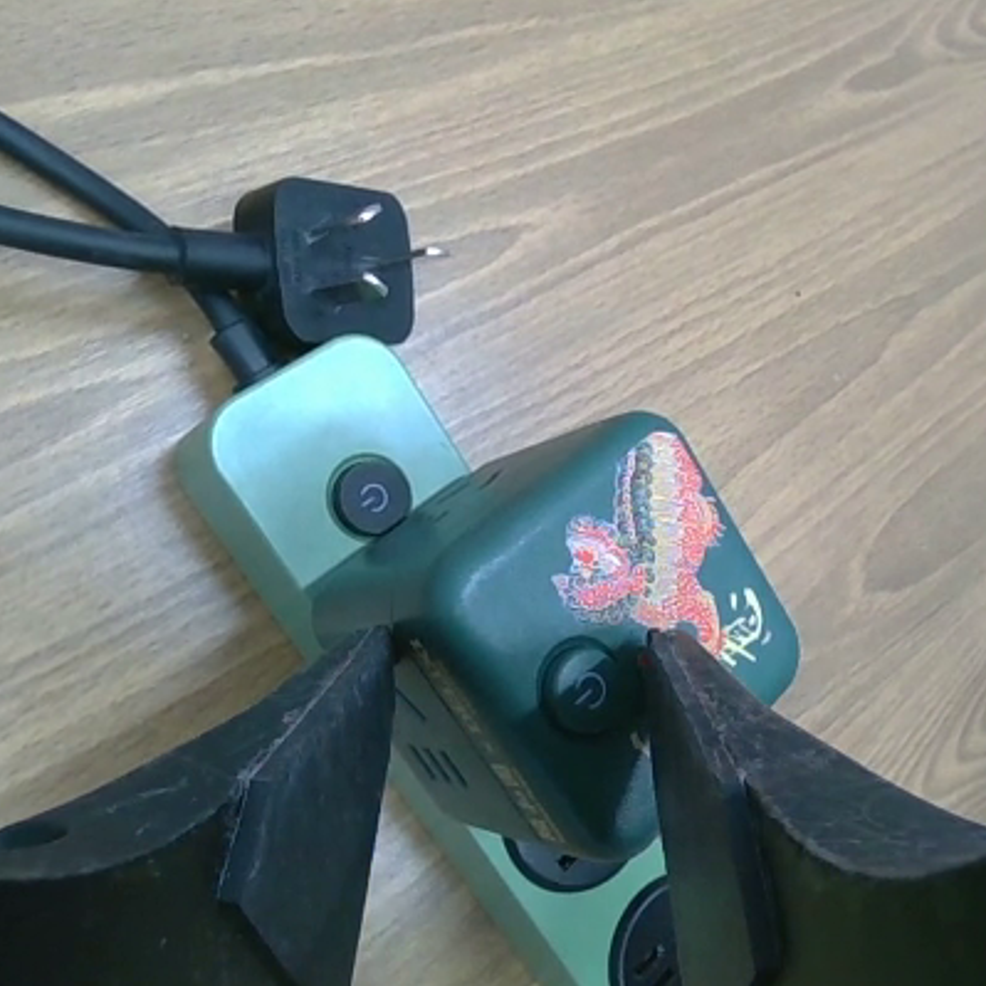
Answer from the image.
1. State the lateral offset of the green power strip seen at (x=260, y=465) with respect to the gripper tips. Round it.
Left: 2in.
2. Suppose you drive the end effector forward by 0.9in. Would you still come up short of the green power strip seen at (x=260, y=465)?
Yes.
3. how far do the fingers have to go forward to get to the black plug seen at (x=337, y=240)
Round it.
4in.
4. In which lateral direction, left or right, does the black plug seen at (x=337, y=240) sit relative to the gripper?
Left.
